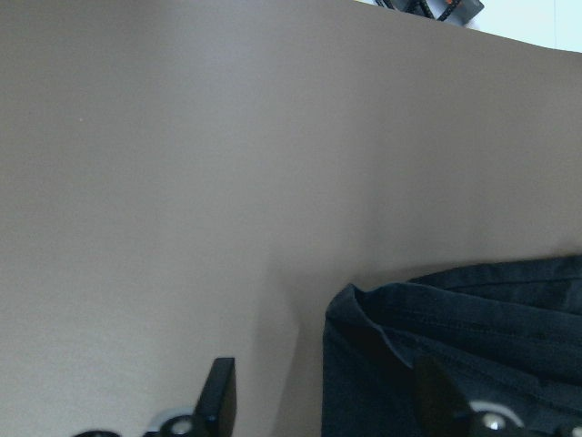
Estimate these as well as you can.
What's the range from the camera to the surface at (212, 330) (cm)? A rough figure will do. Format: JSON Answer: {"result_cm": 23}
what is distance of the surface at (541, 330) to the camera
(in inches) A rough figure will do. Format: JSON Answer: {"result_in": 10}
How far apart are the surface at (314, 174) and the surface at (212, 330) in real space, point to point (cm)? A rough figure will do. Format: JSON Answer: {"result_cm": 11}
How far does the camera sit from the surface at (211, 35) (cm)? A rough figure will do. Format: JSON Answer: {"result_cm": 29}
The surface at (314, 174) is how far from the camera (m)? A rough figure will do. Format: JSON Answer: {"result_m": 0.27}
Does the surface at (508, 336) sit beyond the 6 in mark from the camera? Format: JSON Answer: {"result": true}
